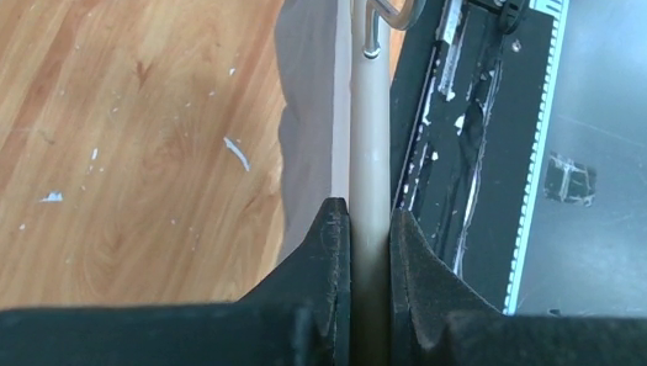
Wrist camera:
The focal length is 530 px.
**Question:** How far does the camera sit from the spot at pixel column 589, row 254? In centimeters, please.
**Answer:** ~49.7 cm

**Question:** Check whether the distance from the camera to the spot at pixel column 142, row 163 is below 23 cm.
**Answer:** nope

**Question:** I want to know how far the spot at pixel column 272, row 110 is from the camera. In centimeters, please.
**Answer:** ~45.9 cm

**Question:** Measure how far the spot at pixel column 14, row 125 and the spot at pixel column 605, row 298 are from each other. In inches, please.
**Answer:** ~20.8 in

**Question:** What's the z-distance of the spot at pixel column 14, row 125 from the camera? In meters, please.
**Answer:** ~0.416 m

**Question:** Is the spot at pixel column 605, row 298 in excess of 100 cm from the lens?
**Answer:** nope

